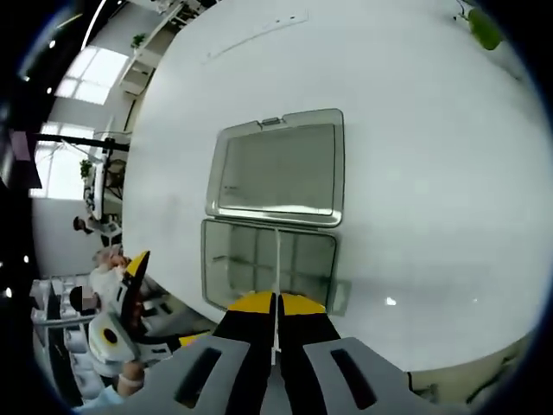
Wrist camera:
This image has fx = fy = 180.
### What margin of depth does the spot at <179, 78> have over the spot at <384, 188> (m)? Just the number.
0.215

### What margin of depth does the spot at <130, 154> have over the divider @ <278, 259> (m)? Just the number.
0.309

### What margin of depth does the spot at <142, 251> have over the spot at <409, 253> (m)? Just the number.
0.277

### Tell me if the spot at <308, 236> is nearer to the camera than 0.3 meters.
yes

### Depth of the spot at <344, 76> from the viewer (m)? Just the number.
0.174

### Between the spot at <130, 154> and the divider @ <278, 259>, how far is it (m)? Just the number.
0.708

